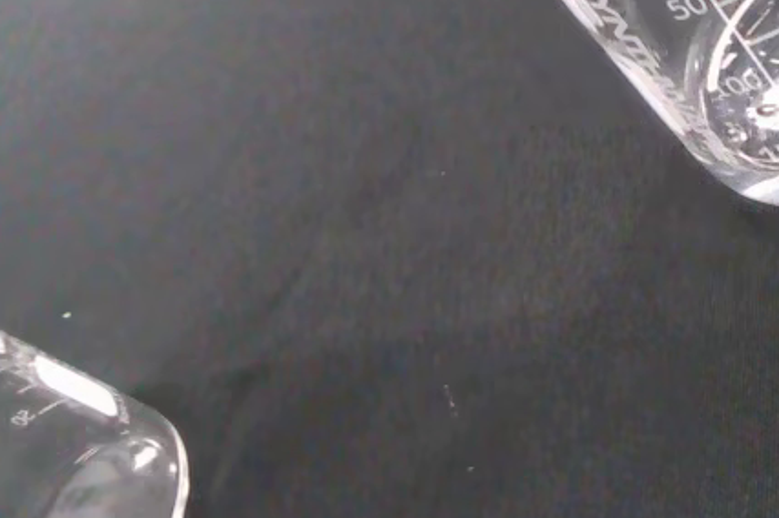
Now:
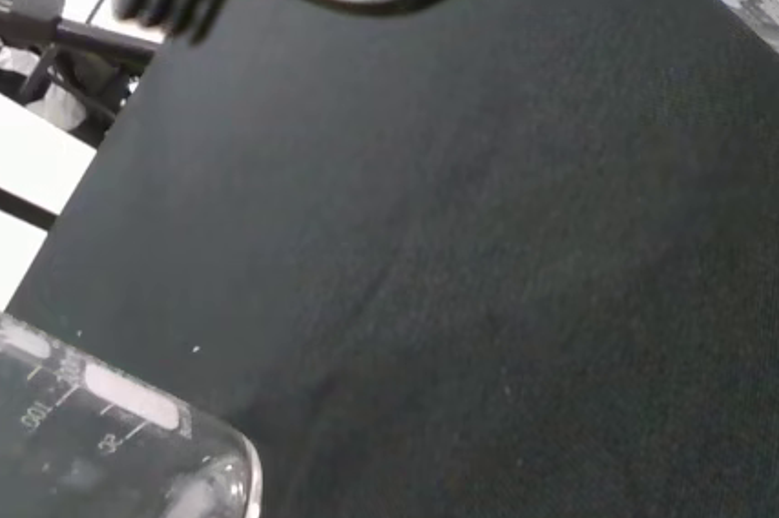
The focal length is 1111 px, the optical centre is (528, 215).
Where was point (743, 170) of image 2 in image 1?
[661, 246]
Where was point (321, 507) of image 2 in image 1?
[260, 490]
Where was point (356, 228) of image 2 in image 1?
[257, 222]
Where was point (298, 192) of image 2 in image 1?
[174, 168]
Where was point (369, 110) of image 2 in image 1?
[252, 97]
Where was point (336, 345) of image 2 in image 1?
[251, 336]
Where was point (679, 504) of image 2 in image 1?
[623, 517]
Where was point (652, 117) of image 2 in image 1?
[572, 178]
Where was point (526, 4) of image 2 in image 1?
[427, 30]
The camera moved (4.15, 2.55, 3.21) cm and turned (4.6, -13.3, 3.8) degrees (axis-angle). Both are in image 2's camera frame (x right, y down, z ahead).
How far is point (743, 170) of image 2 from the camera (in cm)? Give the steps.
In image 1: (661, 246)
Lens distortion: small
Without the rotation = (661, 246) rotated by (-4.6, 13.3, -3.8) degrees = (942, 322)
Parallax in x = 942 − 743 = 199 px
Pixels from centre = 942 − 528 = 414 px
Depth = (focal length × move right − pixels from centre × move ahead) ÷ parallax = (1111 × 4.15 − 414 × 3.21) ÷ 199 = (4610.65 − 1328.94) ÷ 199 = 3281.71 ÷ 199 = 16.5 cm
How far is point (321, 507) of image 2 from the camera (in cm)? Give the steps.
In image 1: (260, 490)
Lens distortion: small
Without the rotation = (260, 490) rotated by (-4.6, 13.3, -3.8) degrees = (541, 587)
Parallax in x = 541 − 321 = 220 px
Pixels from centre = 541 − 528 = 13 px
Depth = (focal length × move right − pixels from centre × move ahead) ÷ parallax = (1111 × 4.15 − 13 × 3.21) ÷ 220 = (4610.65 − 41.73) ÷ 220 = 4568.92 ÷ 220 = 20.8 cm
